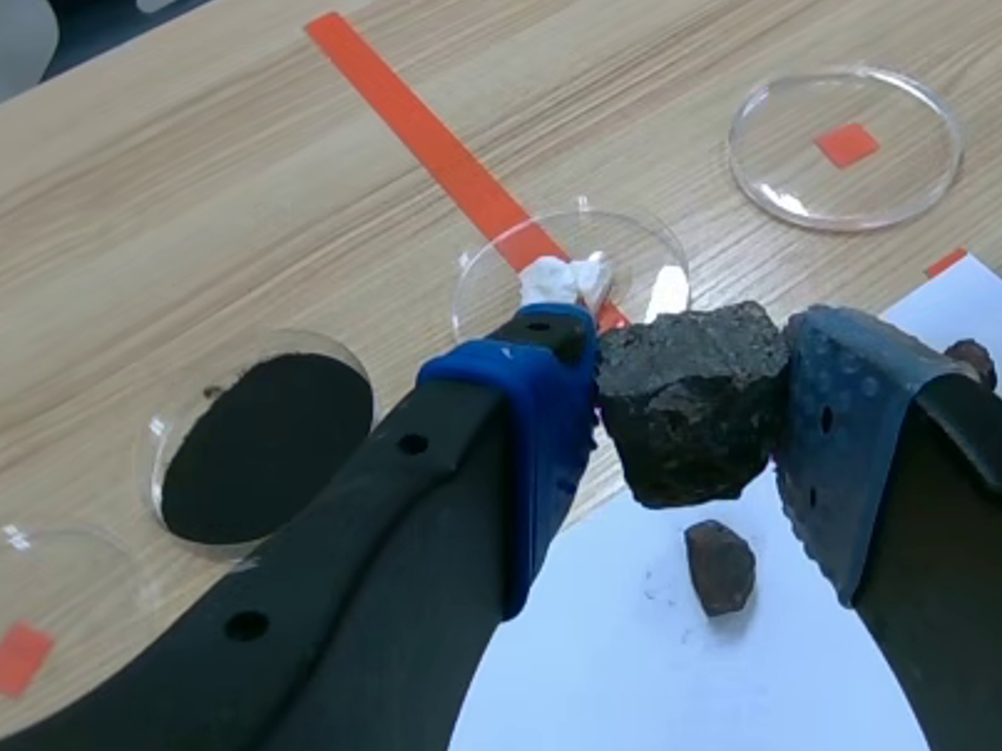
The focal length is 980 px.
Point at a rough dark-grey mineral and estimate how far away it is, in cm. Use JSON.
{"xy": [694, 386], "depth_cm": 12.8}
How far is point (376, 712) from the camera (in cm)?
8.7
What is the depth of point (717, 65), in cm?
44.3
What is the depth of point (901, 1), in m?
0.453
